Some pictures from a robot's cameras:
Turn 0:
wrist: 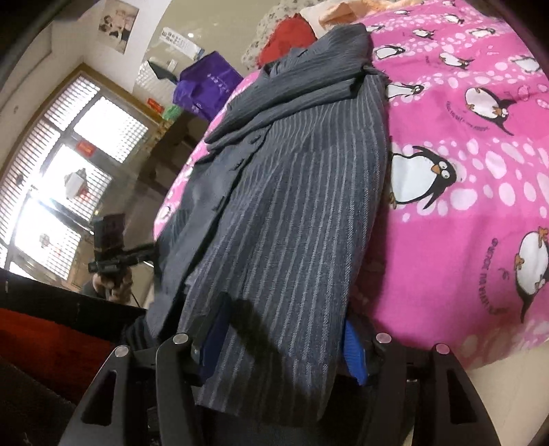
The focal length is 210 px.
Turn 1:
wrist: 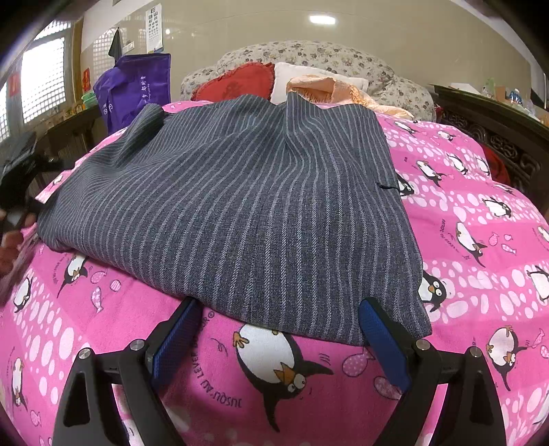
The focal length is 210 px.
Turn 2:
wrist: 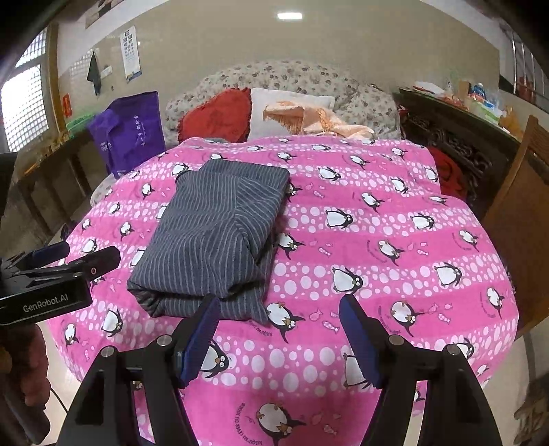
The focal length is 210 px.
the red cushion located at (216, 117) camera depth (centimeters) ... 87
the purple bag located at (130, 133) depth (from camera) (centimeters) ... 62
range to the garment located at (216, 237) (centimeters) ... 27
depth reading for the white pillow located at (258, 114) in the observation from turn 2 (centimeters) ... 85
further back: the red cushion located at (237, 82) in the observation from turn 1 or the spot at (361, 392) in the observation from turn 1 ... red cushion located at (237, 82) in the observation from turn 1
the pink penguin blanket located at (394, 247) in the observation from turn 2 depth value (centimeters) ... 35
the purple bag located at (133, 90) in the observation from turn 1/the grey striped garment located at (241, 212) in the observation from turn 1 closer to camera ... grey striped garment
